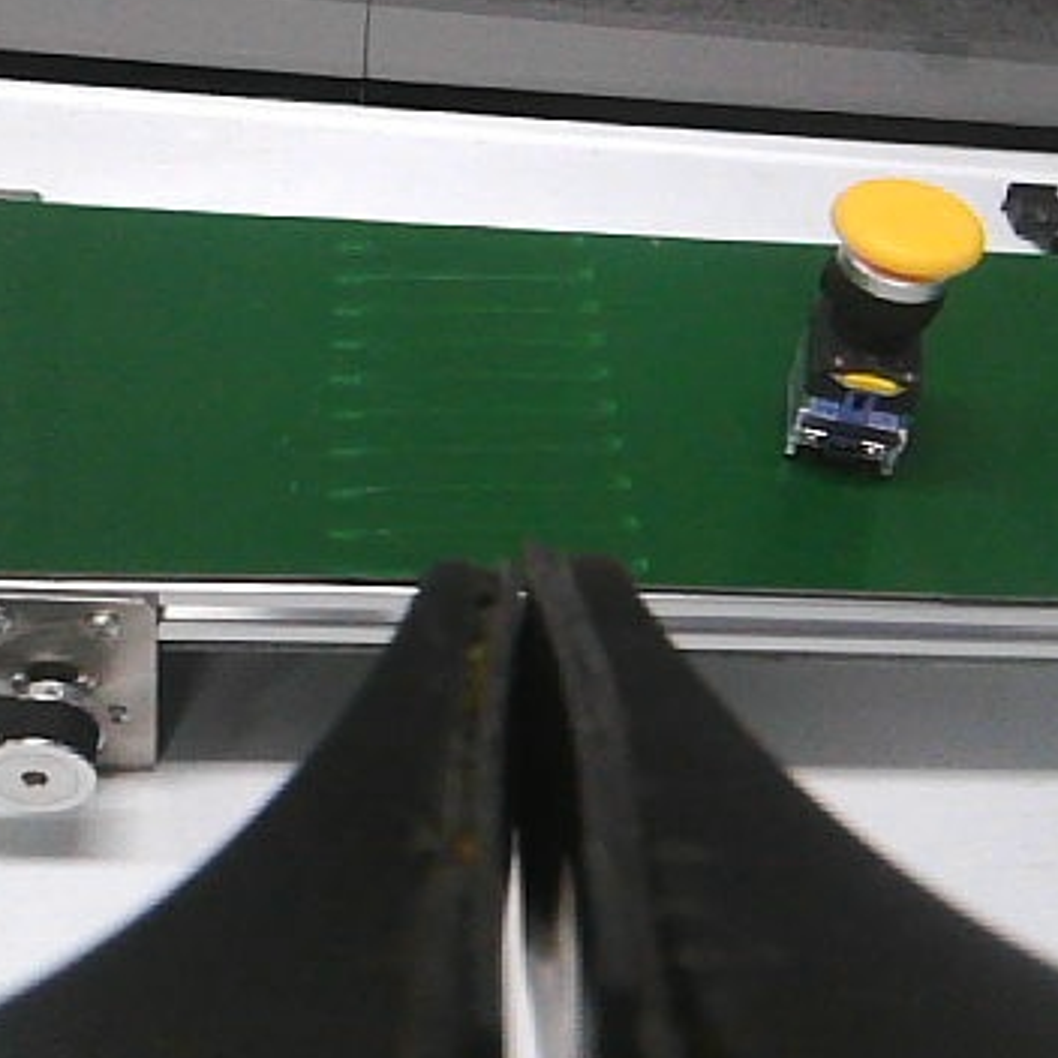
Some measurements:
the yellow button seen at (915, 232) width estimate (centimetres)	3.8
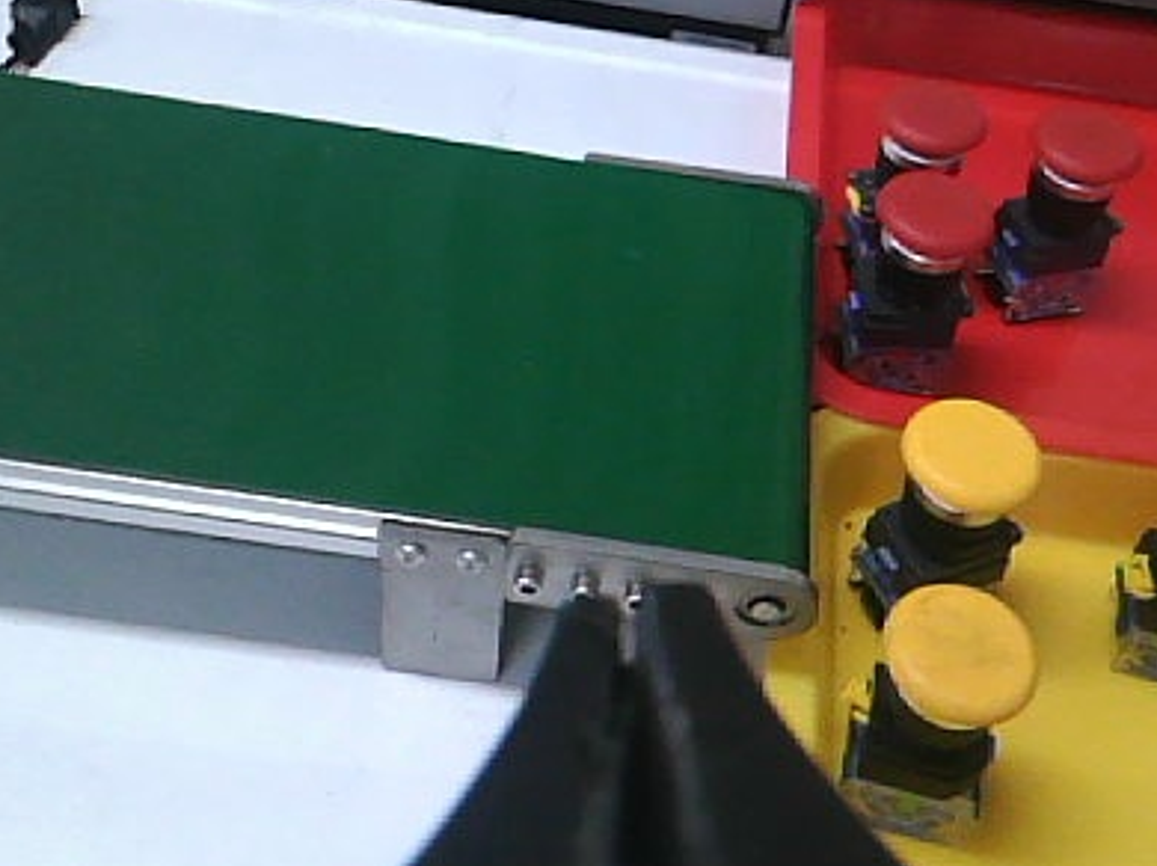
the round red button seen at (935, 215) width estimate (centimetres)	3.6
